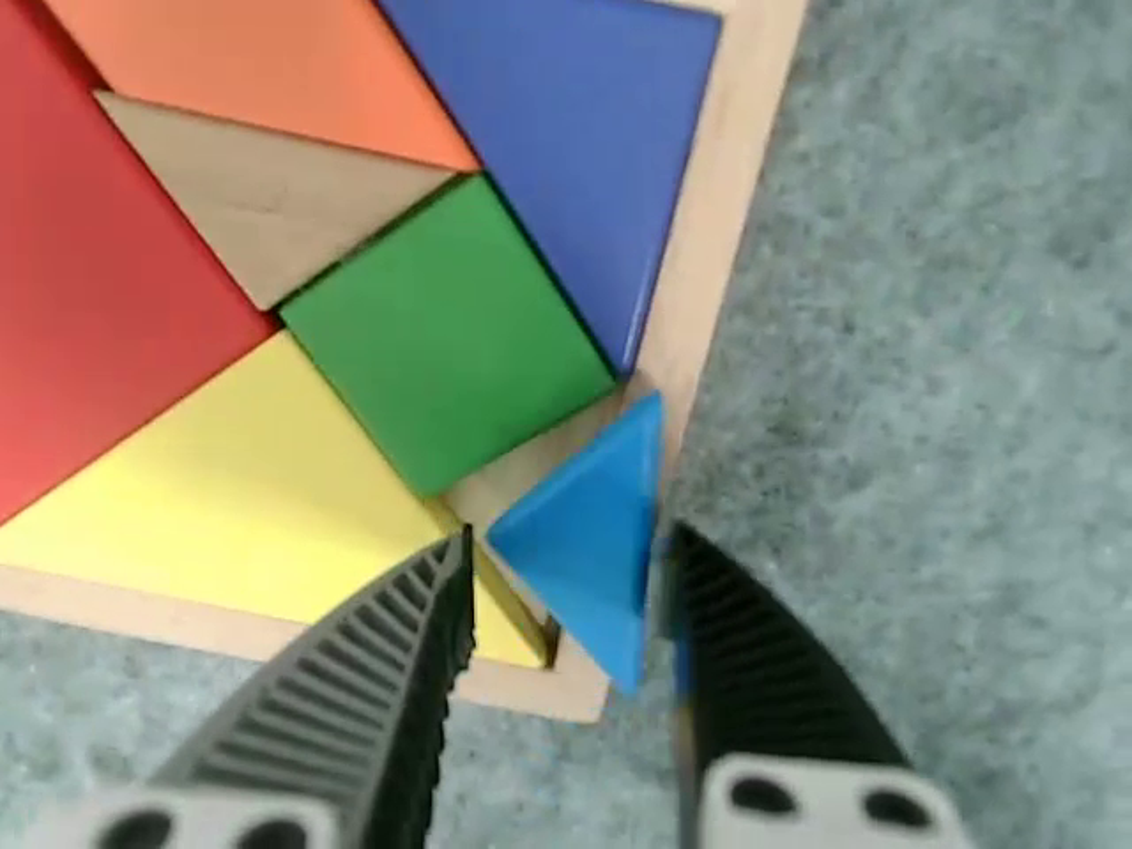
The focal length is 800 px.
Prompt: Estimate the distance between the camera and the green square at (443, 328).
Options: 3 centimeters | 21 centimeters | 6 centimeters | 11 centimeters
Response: 11 centimeters

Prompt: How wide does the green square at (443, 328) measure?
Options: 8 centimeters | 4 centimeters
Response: 4 centimeters

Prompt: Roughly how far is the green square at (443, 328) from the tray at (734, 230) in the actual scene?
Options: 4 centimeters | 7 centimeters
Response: 4 centimeters

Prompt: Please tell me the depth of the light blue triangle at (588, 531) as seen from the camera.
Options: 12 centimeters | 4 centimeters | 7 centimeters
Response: 12 centimeters

